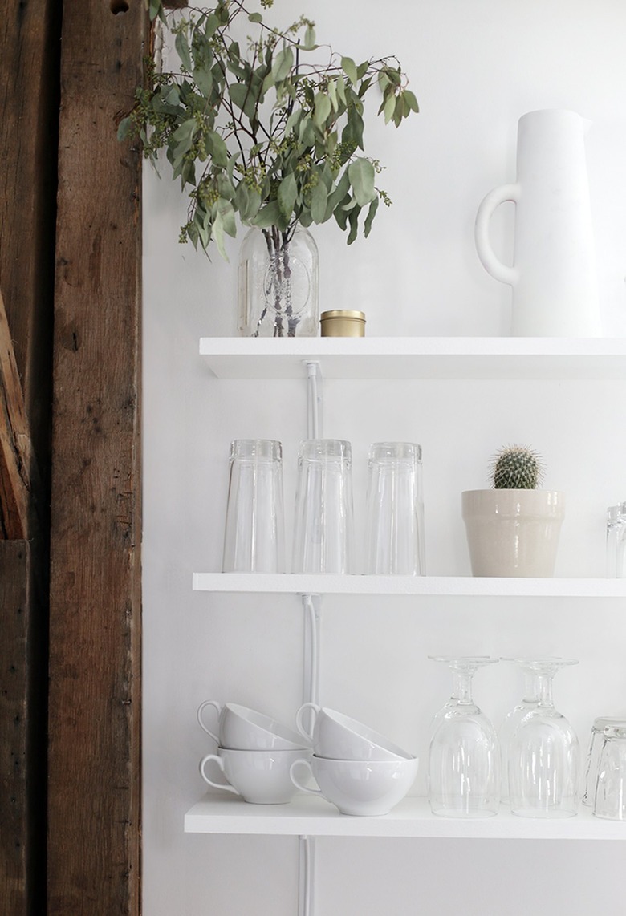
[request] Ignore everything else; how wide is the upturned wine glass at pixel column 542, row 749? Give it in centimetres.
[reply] ~7.6 cm
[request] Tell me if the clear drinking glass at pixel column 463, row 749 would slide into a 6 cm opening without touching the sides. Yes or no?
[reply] no
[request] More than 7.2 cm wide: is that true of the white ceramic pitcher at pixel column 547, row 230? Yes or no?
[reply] yes
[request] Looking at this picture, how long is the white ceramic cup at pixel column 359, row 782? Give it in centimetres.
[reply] ~12.4 cm
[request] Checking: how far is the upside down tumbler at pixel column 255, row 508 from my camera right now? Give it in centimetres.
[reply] ~167.1 cm
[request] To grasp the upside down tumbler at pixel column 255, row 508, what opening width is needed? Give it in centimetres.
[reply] ~6.1 cm
